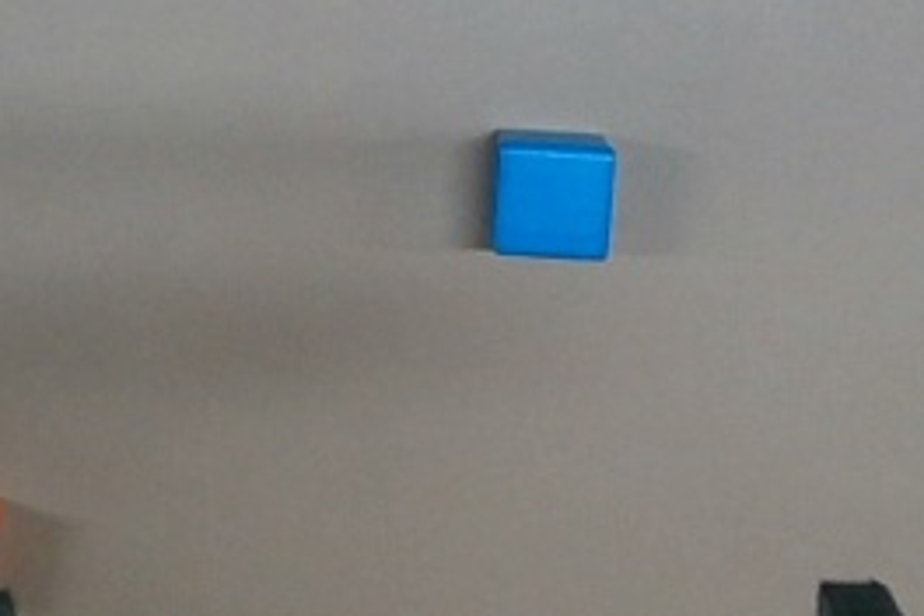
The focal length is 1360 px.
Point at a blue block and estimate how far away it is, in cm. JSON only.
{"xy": [551, 176], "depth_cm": 57.9}
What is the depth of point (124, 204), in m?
0.620
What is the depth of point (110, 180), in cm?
61.9
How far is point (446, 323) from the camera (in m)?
0.633
